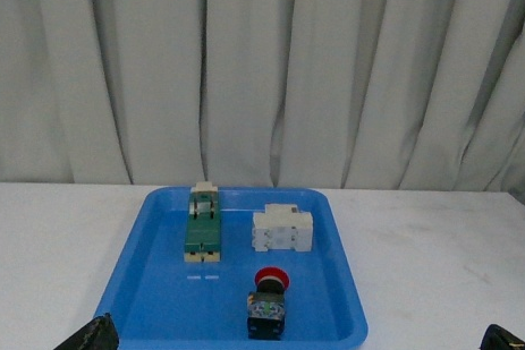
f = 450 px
### distance the white block at pixel (284,229) and the flat blue plastic tray at pixel (172,309)
Report lengths in cm.
17.5 centimeters.

### Estimate the green-and-cream block at pixel (203,224)'s real width, not how big it looks in the image. Report lengths in cm.
4.2 centimeters.

### open gripper how much for the white block at pixel (284,229) (cm)?
7.4 centimeters.

### Which has the lower depth value, the white block at pixel (284,229) or the flat blue plastic tray?
The flat blue plastic tray.

